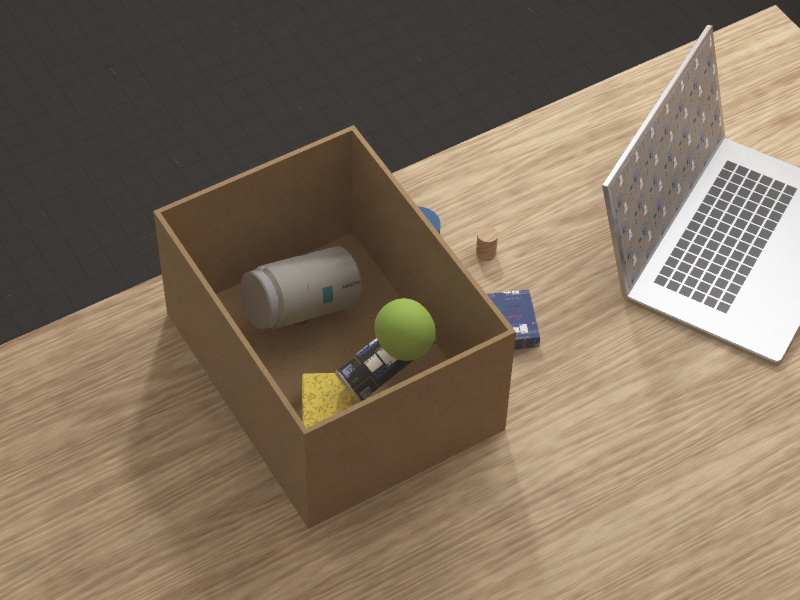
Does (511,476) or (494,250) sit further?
(494,250)

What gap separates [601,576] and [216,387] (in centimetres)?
57.5

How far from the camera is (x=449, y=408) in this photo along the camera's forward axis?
7.889 feet

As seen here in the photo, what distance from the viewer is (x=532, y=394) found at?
8.417 feet

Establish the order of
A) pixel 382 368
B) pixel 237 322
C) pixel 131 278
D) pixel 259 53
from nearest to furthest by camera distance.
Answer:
pixel 382 368 < pixel 237 322 < pixel 131 278 < pixel 259 53

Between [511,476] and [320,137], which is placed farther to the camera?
[320,137]

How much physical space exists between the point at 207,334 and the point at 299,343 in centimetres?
17.0

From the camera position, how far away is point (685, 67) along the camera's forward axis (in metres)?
2.643

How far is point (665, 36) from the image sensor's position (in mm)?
4240

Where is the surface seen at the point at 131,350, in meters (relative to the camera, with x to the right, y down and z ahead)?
(-0.367, 0.069, 2.599)

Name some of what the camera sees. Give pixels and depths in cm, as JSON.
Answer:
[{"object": "laptop", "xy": [707, 220], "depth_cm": 273.9}, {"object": "cylinder", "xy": [486, 243], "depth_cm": 267.2}]

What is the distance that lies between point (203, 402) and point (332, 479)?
265 mm

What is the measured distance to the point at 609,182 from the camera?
98.85 inches

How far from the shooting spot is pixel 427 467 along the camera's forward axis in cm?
248.7

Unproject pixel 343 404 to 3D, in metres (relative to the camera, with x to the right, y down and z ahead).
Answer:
(-0.074, 0.137, 2.498)

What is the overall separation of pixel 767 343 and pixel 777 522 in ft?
0.910

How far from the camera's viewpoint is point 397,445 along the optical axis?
2.401 m

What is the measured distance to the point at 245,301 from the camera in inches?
100.70
